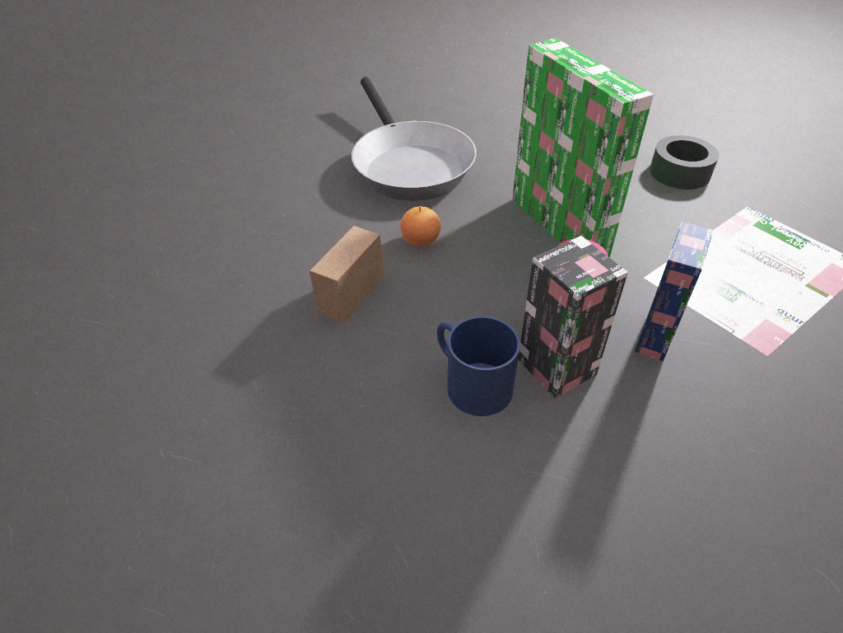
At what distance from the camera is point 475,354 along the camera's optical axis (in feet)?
2.69

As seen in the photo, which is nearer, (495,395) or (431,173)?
(495,395)

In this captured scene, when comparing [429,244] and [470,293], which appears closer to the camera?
[470,293]

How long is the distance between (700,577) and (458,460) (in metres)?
0.29

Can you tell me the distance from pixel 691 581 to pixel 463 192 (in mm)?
743

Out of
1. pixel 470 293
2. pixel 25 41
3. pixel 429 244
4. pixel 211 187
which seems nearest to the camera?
pixel 470 293

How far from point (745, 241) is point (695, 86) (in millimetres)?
582

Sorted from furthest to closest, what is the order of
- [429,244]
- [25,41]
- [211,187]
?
[25,41] → [211,187] → [429,244]

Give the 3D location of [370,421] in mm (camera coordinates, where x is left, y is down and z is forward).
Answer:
(67, 136, 774)

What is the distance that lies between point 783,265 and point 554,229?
0.37 meters

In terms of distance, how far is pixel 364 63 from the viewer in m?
1.53

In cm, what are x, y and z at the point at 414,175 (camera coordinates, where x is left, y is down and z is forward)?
(1.4, -27.5, 116.1)

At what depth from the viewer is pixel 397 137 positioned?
1.23 meters

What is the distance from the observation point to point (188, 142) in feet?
4.18

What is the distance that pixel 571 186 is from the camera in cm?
92.9

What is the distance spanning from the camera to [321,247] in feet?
3.35

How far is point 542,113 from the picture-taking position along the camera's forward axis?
0.93 m

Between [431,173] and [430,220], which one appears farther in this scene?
[431,173]

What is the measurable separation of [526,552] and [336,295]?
0.43 meters

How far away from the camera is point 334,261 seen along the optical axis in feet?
2.83

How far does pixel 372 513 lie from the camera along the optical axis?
2.252ft

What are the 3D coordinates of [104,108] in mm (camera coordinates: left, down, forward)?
(741, -485, 1391)

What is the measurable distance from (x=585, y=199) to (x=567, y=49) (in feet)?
0.73
